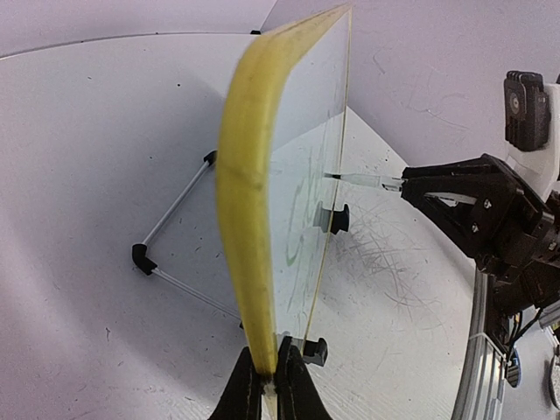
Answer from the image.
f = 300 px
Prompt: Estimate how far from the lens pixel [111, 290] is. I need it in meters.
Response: The depth is 0.19 m.

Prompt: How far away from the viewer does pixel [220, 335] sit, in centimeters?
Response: Looks like 21 cm.

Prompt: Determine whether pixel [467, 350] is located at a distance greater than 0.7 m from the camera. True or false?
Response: False

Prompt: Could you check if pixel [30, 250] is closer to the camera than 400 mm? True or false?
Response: True

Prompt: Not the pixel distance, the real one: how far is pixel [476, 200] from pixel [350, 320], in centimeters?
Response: approx 17 cm

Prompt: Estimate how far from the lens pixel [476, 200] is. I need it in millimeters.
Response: The camera is 182 mm from pixel [476, 200].

